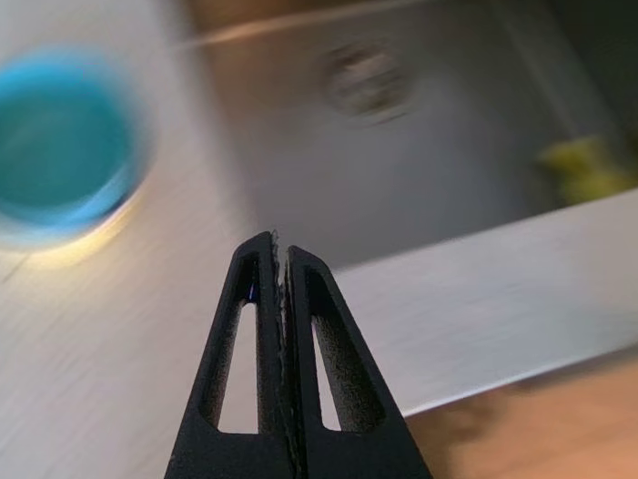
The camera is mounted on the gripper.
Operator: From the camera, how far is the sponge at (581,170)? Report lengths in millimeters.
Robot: 721
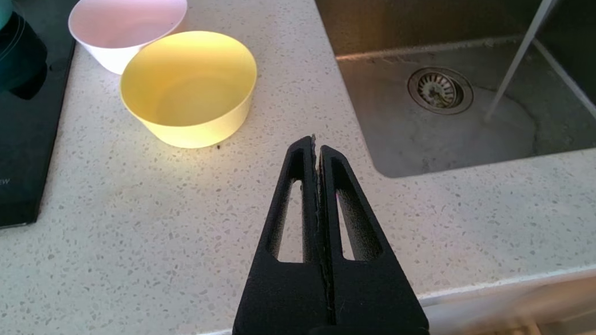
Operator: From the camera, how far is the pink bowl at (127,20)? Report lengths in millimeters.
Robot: 417
